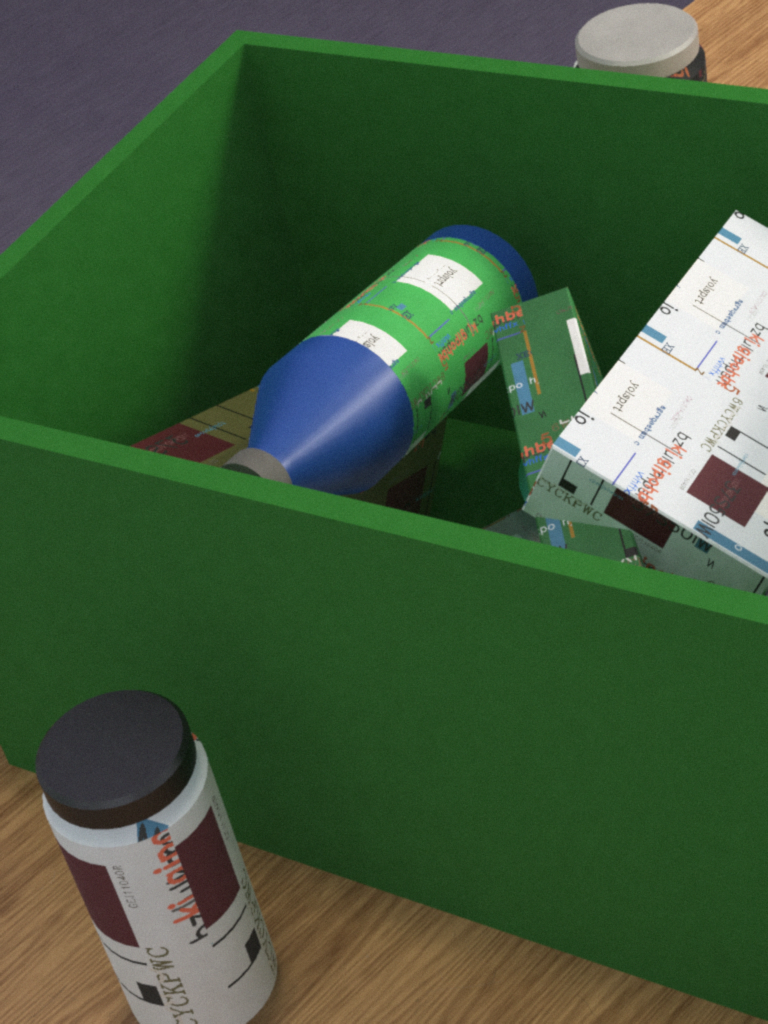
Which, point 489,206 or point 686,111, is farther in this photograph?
point 489,206

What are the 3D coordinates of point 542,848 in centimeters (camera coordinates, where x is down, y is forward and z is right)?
(12.9, 75.4, 6.1)

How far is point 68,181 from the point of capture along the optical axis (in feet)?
10.102

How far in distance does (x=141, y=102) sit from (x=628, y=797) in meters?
2.684

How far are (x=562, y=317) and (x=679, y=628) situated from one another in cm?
20.8

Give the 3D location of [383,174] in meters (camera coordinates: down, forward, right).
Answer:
(-0.165, 0.968, 0.000)

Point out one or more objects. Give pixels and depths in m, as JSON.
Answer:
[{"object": "bottle", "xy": [385, 365], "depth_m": 0.824}]

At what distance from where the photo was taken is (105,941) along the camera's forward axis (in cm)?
76.1

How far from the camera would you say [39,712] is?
88.1 centimetres

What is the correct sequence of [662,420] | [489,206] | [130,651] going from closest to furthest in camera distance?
[662,420] < [130,651] < [489,206]

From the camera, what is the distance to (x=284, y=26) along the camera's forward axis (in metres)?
3.342

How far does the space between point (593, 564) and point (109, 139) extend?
2.636 metres

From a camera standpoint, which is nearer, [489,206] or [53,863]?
[53,863]

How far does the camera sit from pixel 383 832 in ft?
2.638

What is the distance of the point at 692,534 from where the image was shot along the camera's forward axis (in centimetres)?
70.5

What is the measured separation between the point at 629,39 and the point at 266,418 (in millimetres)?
425

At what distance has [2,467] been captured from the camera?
0.763m

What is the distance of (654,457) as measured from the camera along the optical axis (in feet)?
2.376
